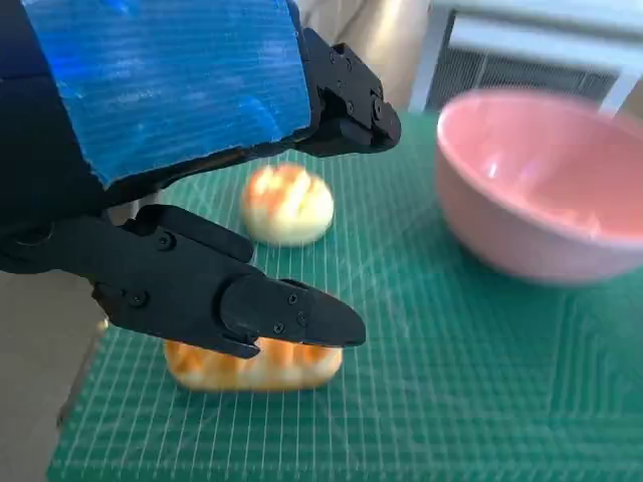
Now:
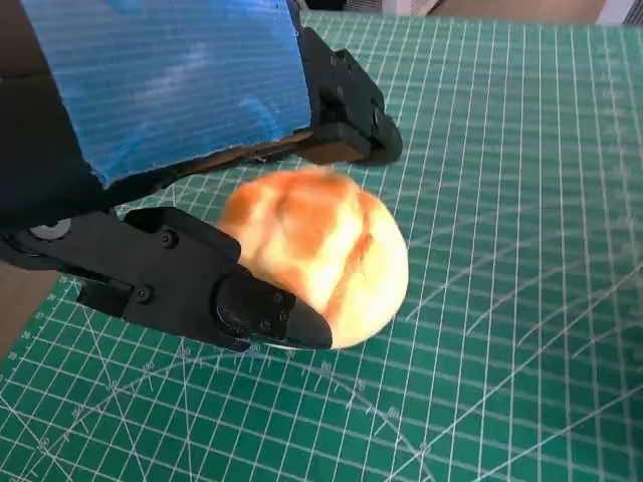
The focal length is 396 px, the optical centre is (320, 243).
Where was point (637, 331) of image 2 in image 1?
[430, 220]
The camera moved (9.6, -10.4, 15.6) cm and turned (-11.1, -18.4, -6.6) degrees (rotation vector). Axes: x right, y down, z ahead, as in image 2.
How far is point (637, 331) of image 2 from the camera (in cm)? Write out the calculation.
In image 1: (430, 220)
Lens distortion: small
Corrected for the turn = (430, 220) rotated by (11.1, 18.4, 6.6) degrees = (600, 154)
Parallax in y = 154 - 331 = -177 px
Pixels from centre = 154 - 243 = -89 px
Depth = (focal length * move down - pixels from centre * move ahead) / parallax = (396 * (-10.4) - (-89) * 15.6) / (-177) = (-4118.4 - (-1388.4)) / (-177) = -2730 / (-177) = 15.4 cm
